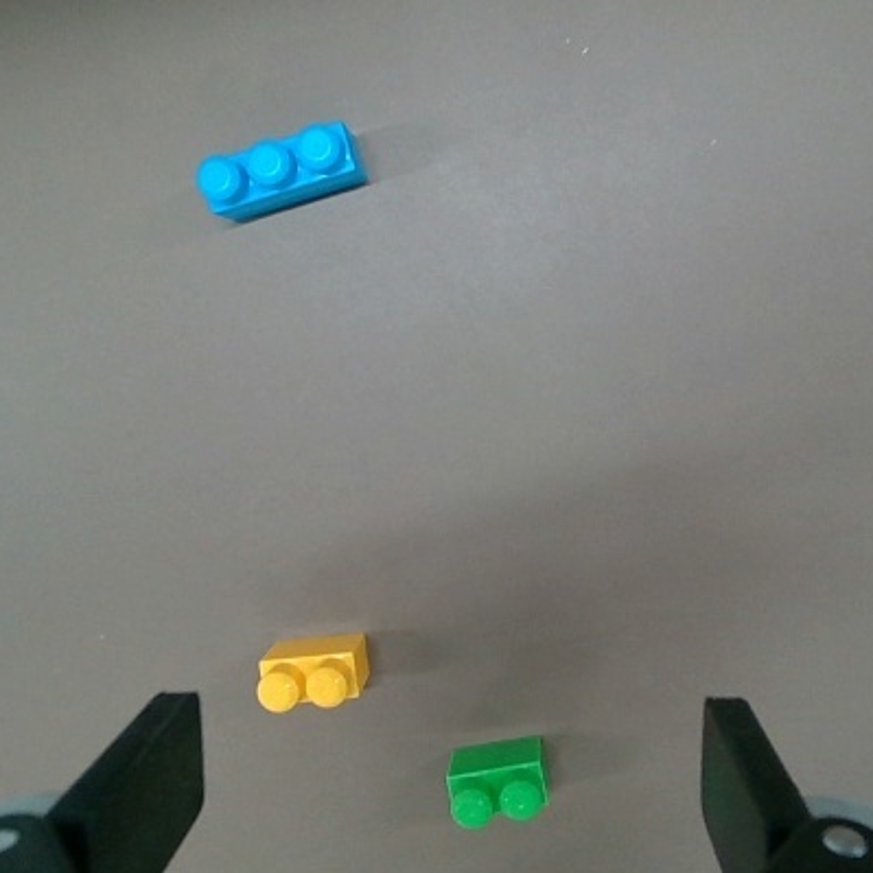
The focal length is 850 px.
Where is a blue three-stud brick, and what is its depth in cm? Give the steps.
Pixel: (311, 165)
Endpoints: (206, 196), (356, 148)
Span in pixels = √((356 - 206)² + (196 - 148)²) = 157 px
Physical span ≈ 9.6 cm
Depth = focal length × physical span / span in pixels = 850 × 9.6 / 157 = 52.0 cm
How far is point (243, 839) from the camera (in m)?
0.597
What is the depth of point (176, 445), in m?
0.575
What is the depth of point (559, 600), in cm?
57.7
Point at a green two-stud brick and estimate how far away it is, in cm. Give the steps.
Pixel: (495, 777)
Endpoints: (449, 790), (545, 776)
Span in pixels = √((545 - 449)² + (790 - 776)²) = 97 px
Physical span ≈ 6.2 cm
Depth = focal length × physical span / span in pixels = 850 × 6.2 / 97 = 54.3 cm
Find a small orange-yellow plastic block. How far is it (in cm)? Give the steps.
Pixel: (320, 670)
Endpoints: (261, 679), (368, 667)
Span in pixels = √((368 - 261)² + (679 - 667)²) = 108 px
Physical span ≈ 6.7 cm
Depth = focal length × physical span / span in pixels = 850 × 6.7 / 108 = 52.7 cm
